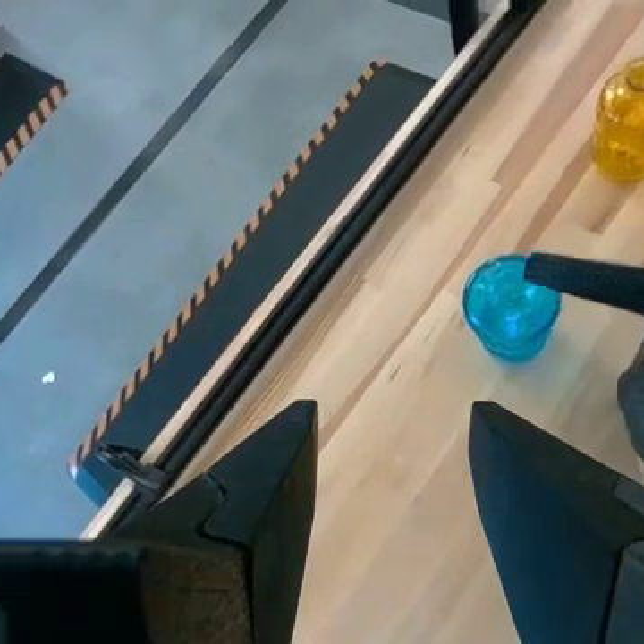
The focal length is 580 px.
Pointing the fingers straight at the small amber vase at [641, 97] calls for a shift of 21.0 centimetres to the right and 7.0 centimetres up.
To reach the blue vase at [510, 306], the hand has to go right.
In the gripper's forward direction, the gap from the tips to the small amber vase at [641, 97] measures 37.4 centimetres.
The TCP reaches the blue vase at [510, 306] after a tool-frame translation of 10.2 centimetres to the right, 7.0 centimetres down and 29.2 centimetres forward.
